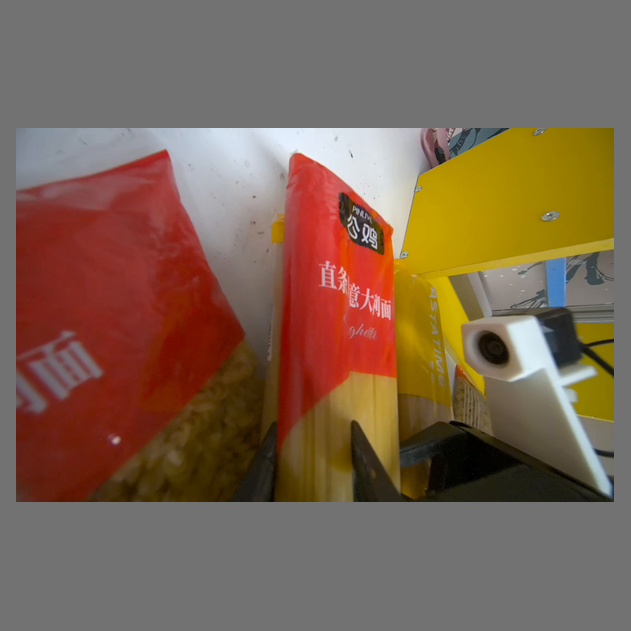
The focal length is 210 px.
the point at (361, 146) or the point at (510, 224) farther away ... the point at (361, 146)
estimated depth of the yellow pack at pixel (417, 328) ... 8.8 inches
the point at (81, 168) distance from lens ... 3.4 inches
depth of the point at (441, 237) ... 10.1 inches
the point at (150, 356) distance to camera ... 2.7 inches
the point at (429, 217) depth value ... 11.3 inches
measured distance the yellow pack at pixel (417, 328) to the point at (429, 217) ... 6.3 inches
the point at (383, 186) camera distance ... 10.5 inches
